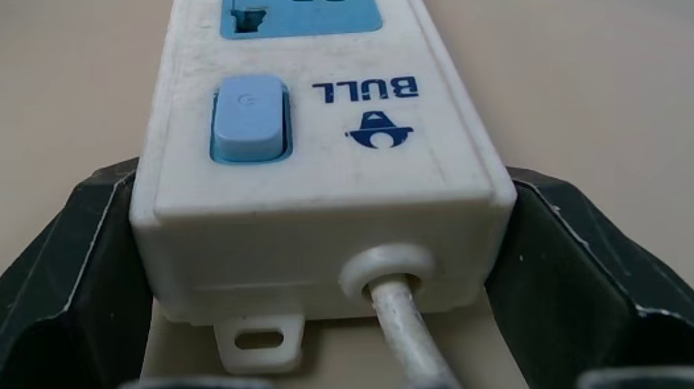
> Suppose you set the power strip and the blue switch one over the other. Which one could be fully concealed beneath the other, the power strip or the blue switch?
The blue switch.
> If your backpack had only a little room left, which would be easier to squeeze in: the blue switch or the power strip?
The blue switch.
